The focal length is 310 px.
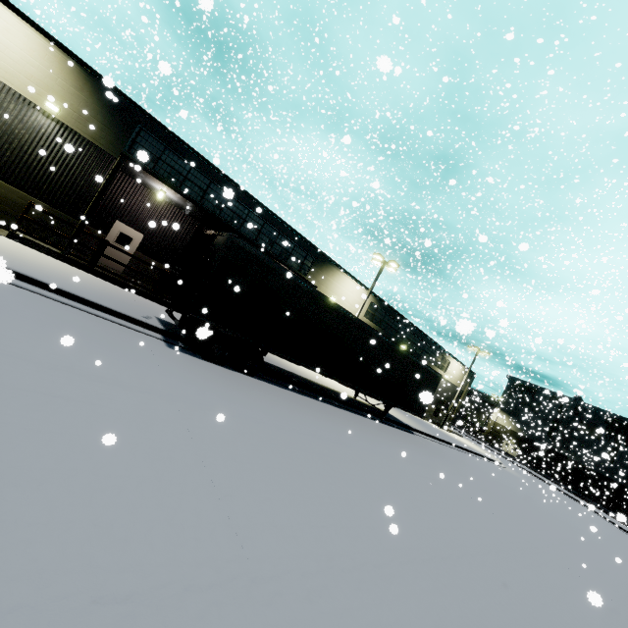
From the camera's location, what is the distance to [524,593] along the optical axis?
548cm

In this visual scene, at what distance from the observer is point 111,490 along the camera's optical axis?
9.84 ft

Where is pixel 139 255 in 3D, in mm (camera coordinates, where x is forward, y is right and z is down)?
(18250, -10123, -3393)

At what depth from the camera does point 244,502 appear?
3.87 meters

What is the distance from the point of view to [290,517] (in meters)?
4.07

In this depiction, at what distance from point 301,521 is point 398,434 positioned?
1300cm

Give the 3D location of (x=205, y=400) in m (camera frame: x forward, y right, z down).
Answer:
(6.55, -2.26, 1.81)

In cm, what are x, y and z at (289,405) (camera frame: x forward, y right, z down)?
(990, -76, 289)

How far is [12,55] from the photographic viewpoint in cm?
1246

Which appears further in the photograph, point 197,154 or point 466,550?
point 197,154

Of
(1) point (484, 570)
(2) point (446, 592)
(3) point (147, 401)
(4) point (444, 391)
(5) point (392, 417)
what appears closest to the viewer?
(2) point (446, 592)

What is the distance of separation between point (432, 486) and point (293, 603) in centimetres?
792

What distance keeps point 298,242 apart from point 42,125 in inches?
541

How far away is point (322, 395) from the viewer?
568 inches

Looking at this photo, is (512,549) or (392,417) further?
(392,417)

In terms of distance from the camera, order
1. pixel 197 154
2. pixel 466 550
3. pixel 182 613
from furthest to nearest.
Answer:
pixel 197 154, pixel 466 550, pixel 182 613

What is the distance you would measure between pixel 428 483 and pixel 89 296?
36.9ft

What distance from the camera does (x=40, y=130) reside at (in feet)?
43.9

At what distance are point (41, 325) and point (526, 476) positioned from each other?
4402 centimetres

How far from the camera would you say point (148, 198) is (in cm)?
1784

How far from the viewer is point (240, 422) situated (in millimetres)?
6402

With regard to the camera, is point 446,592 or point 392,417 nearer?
point 446,592

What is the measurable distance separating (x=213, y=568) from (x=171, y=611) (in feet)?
1.81
